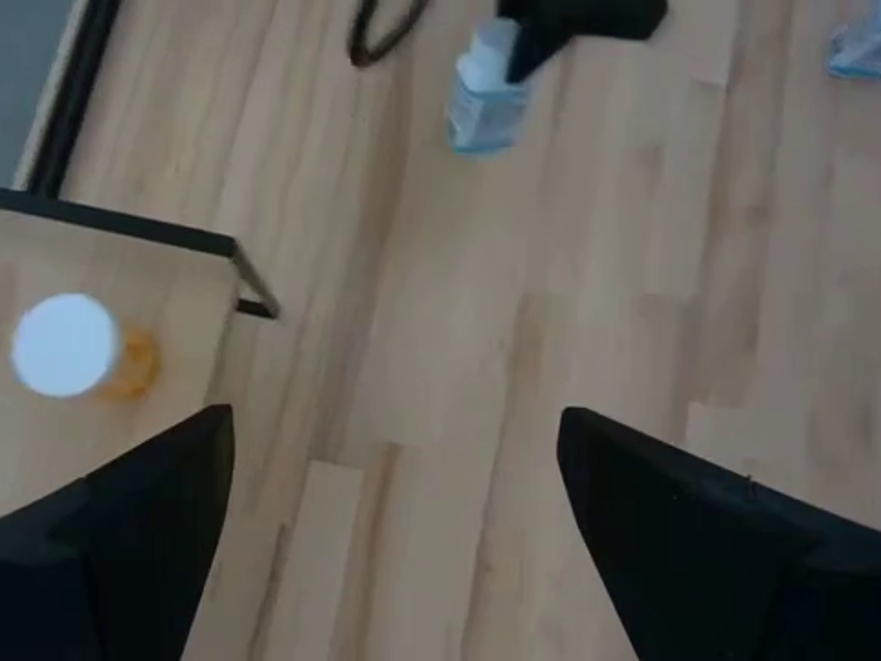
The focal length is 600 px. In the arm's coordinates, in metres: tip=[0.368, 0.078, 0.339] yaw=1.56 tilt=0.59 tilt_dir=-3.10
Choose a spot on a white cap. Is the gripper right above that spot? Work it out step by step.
White cap: at (66, 340)
Going straight down, the gripper lands at: (386, 471)
Offset right in the picture ≈ -0.137 m
Offset up in the picture ≈ 0.051 m
Picture right, in the arm's axes = (cos(yaw), sin(yaw)) = (cos(1.56), sin(1.56)) = (0.011, 1.000)
Picture up, in the arm's axes = (-sin(yaw), cos(yaw)) = (-1.000, 0.011)
Move = offset right * picture right + offset up * picture up = -0.137 * (0.011, 1.000) + 0.051 * (-1.000, 0.011) = (-0.053, -0.136) m
Target = tip + move = (0.368, 0.078) + (-0.053, -0.136) = (0.315, -0.058) m
Distance to move = sqrt((-0.053)^2 + (-0.136)^2) = 0.146 m
Lined up (within 0.02 m)? 0.146 >= 0.02, so no
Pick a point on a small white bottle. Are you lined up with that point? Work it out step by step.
Small white bottle: at (487, 107)
Going straight down, the gripper lands at: (386, 471)
Offset right in the picture ≈ 0.071 m
Offset up in the picture ≈ 0.238 m
Picture right, in the arm's axes = (cos(yaw), sin(yaw)) = (cos(1.56), sin(1.56)) = (0.011, 1.000)
Picture up, in the arm's axes = (-sin(yaw), cos(yaw)) = (-1.000, 0.011)
Move = offset right * picture right + offset up * picture up = 0.071 * (0.011, 1.000) + 0.238 * (-1.000, 0.011) = (-0.237, 0.074) m
Target = tip + move = (0.368, 0.078) + (-0.237, 0.074) = (0.131, 0.152) m
Distance to move = sqrt((-0.237)^2 + 0.074^2) = 0.248 m
Lined up (within 0.02 m)? 0.248 >= 0.02, so no
